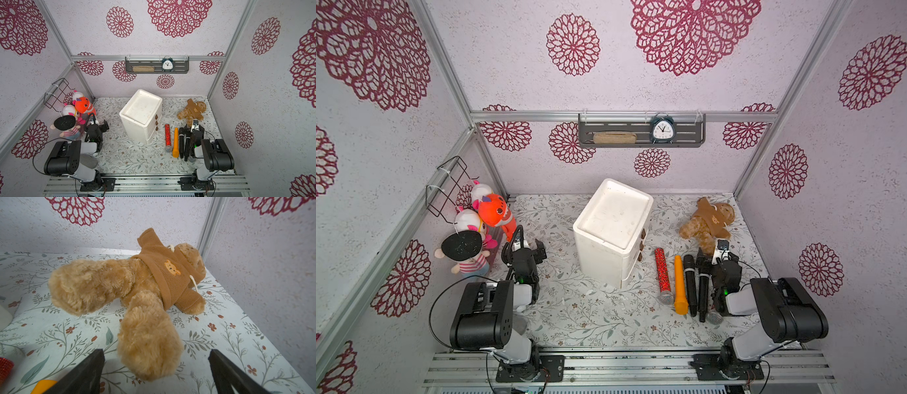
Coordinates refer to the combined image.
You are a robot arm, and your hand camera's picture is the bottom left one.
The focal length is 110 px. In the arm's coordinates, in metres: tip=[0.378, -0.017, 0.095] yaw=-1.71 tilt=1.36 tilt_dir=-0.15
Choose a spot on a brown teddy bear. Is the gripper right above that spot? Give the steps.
Brown teddy bear: at (137, 285)
Spot straight below the gripper: (157, 356)
Offset right in the picture ≈ -0.035 m
Offset up in the picture ≈ 0.113 m
Picture right, in the arm's axes = (cos(yaw), sin(yaw)) = (cos(-1.71), sin(-1.71)) = (-0.139, -0.990)
Picture up, in the arm's axes = (-sin(yaw), cos(yaw)) = (0.990, -0.139)
Move = offset right · picture right + offset up · picture up = -0.035 · (-0.139, -0.990) + 0.113 · (0.990, -0.139) = (0.117, 0.019) m
Target = tip + move = (0.378, -0.017) + (0.117, 0.019) = (0.495, 0.002) m
Distance to move = √(0.117² + 0.019²) = 0.119 m
Lined up (within 0.02 m)? 0.119 ≥ 0.02, so no
